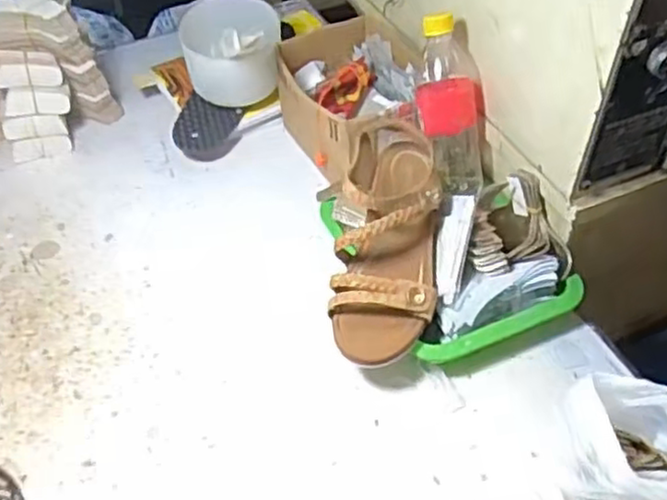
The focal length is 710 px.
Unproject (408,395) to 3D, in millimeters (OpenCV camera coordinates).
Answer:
(72, 140, 678)

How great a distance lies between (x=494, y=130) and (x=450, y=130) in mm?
48

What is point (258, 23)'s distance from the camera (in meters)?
0.897

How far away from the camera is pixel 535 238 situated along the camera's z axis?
0.728 metres

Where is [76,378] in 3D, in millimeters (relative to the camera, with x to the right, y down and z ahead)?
(-262, 131, 703)

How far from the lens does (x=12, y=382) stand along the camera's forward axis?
704mm

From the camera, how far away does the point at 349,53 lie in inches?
36.96

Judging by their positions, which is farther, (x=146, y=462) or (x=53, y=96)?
(x=53, y=96)

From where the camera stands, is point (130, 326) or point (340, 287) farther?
point (130, 326)

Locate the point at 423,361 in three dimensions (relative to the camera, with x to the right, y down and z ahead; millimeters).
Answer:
(87, 109, 685)

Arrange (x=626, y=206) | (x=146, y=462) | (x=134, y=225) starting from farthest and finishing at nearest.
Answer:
1. (x=626, y=206)
2. (x=134, y=225)
3. (x=146, y=462)

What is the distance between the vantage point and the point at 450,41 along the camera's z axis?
0.771 metres

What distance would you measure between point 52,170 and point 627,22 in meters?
0.704

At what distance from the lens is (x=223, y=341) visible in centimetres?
73.1

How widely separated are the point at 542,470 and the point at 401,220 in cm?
25.8

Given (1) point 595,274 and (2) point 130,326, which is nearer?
(2) point 130,326

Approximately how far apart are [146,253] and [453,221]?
35.7 centimetres

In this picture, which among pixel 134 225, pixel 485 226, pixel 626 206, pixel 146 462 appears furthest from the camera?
pixel 626 206

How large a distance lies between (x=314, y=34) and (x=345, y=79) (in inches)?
3.68

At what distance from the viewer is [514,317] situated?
72.3 centimetres

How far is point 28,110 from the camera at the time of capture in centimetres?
89.0

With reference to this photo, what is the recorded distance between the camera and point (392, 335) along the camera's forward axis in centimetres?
65.8

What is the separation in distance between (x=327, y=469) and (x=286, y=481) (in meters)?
0.039
